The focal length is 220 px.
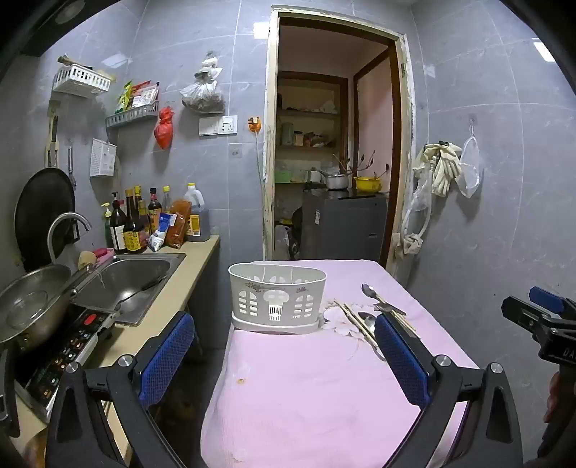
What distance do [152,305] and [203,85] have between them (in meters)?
0.850

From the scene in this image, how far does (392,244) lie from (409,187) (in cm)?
33.8

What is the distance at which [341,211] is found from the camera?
1.418 metres

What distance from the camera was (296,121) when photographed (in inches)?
80.24

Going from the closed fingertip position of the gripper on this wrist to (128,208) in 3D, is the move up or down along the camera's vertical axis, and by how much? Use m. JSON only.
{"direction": "up", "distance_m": 0.204}

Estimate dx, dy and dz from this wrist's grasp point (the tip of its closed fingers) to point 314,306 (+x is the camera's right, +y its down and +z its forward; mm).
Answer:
(60, 77, 302)

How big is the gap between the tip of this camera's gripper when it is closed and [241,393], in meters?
0.263

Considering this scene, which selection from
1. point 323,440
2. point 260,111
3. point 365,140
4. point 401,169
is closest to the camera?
point 323,440

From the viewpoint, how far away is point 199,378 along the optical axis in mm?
1025

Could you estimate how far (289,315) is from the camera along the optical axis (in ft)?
1.390

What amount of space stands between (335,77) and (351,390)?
2.529 m

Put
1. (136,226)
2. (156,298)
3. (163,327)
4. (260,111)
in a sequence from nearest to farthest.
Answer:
(163,327) → (156,298) → (136,226) → (260,111)

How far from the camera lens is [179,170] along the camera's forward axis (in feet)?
2.887

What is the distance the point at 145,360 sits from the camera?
6.6 cm

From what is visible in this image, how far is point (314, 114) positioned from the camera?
6.487ft

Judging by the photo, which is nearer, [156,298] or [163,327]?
[163,327]

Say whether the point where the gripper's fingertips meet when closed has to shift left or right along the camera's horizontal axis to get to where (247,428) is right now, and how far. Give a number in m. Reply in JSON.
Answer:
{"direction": "left", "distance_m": 0.051}

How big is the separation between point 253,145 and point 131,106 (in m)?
0.610

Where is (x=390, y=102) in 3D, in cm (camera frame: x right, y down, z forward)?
(77.3, -108.5, 121.3)

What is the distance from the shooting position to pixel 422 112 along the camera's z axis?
2.762ft

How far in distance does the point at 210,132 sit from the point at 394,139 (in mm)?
965

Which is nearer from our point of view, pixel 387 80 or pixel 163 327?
pixel 163 327

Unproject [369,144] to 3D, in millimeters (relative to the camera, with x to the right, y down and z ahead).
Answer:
(736, -926, 1670)

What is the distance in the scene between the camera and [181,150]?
2.778 feet

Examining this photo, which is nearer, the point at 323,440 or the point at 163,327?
the point at 323,440

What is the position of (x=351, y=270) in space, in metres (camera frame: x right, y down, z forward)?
(0.225, 0.066, 0.720)

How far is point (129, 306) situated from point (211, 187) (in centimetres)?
61.0
